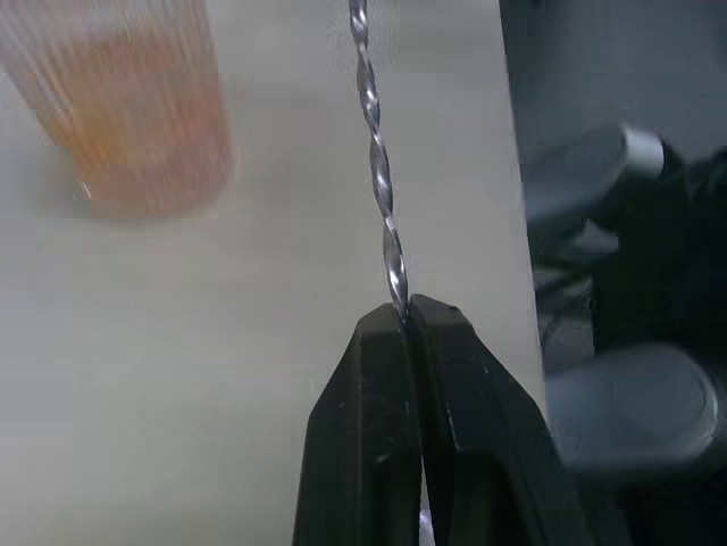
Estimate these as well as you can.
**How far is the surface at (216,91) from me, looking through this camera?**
It's about 17.3 cm away.

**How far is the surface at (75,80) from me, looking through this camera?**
It's about 13.7 cm away.

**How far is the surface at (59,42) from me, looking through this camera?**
It's about 12.7 cm away.

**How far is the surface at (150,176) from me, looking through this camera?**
It's about 17.6 cm away.

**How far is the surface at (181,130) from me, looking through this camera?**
It's about 16.7 cm away.

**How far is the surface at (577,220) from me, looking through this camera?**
It's about 46.9 cm away.

